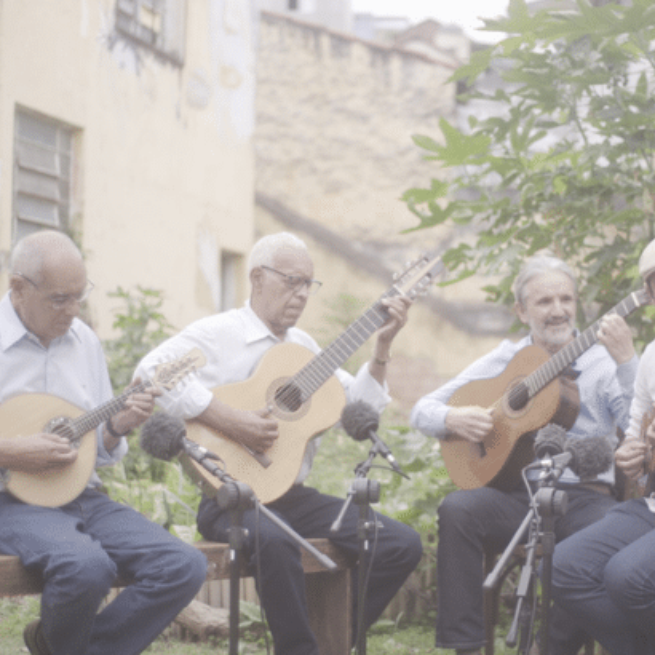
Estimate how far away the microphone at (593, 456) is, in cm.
402.0
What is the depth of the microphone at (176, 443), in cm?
383.4
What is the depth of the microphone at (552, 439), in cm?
364.3
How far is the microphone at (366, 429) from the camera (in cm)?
411.7
